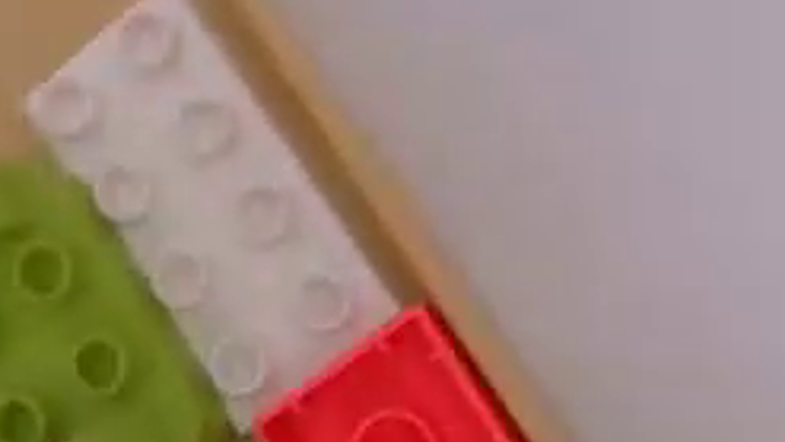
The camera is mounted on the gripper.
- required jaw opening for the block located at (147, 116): 30 mm
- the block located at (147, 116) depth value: 191 mm
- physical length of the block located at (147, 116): 63 mm
